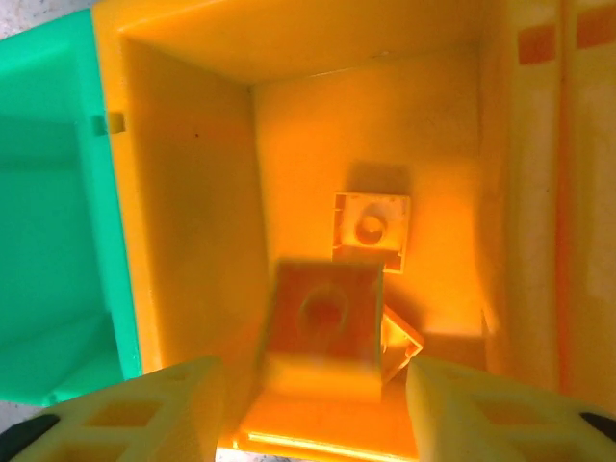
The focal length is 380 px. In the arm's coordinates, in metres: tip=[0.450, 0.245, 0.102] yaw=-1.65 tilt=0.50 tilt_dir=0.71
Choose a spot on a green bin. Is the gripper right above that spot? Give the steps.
Green bin: pixel (48, 192)
Going straight down, the gripper lands at: (380, 291)
Offset right in the image ≈ -0.179 m
Offset up in the image ≈ 0.046 m
Image right, in the arm's axes = (cos(yaw), sin(yaw)) = (cos(-1.65), sin(-1.65)) = (-0.079, -0.997)
Image up, in the arm's axes = (-sin(yaw), cos(yaw)) = (0.997, -0.079)
Move = offset right * image right + offset up * image up = -0.179 * (-0.079, -0.997) + 0.046 * (0.997, -0.079) = (0.060, 0.175) m
Target = tip + move = (0.450, 0.245) + (0.060, 0.175) = (0.510, 0.420) m
Length of the move = sqrt(0.060^2 + 0.175^2) = 0.185 m
Lined up (within 0.02 m)? 0.185 >= 0.02, so no
